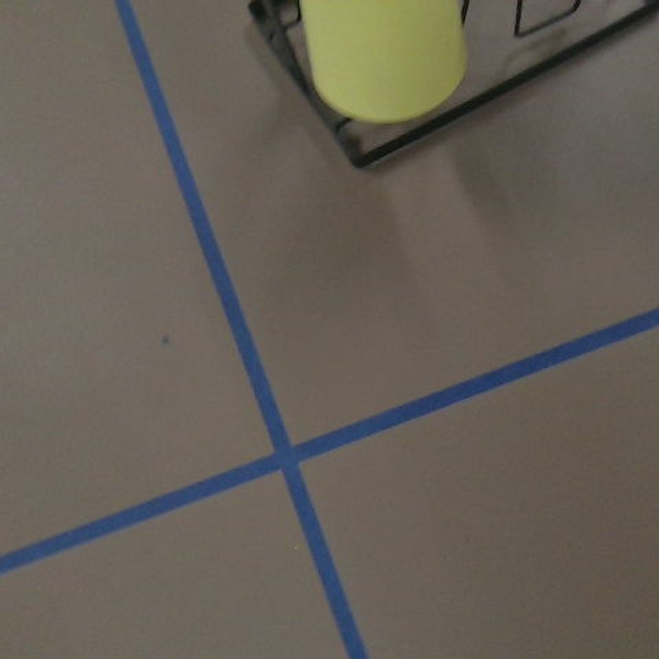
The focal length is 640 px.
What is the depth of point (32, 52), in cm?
41.7
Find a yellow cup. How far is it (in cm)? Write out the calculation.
Pixel: (387, 58)
Opposite edges: (310, 61), (466, 61)
Span in pixels = 466 - 310 = 156 px
Actual span: about 7.2 cm
Distance = focal length * actual span / span in pixels = 640 * 7.2 / 156 = 29.5 cm
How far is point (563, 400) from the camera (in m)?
0.366
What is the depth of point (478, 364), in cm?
37.1
